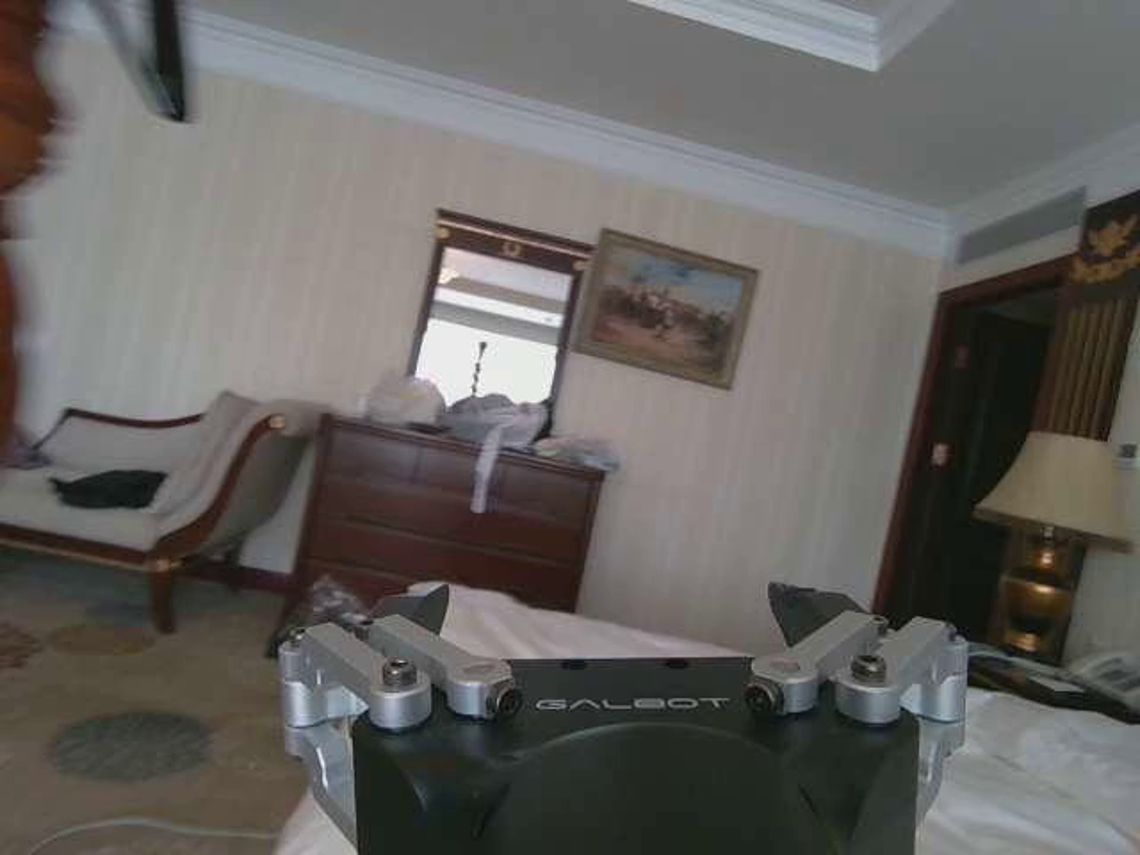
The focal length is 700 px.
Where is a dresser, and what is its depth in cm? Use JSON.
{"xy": [449, 506], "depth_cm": 287.3}
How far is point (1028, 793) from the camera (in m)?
1.051
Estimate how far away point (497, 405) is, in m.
3.009
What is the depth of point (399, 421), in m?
2.943
